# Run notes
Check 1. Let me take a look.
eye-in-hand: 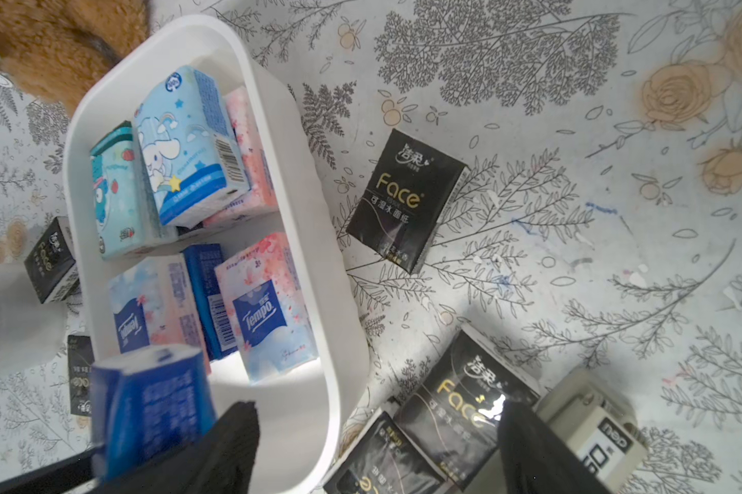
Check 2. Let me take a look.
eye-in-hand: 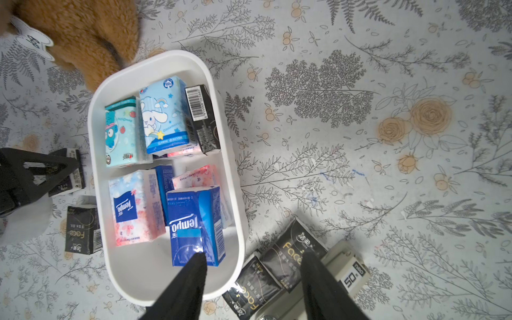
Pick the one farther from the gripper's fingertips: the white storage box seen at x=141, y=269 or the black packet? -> white storage box
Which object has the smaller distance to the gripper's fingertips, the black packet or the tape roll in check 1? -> black packet
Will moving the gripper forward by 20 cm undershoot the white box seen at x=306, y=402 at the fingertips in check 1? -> no
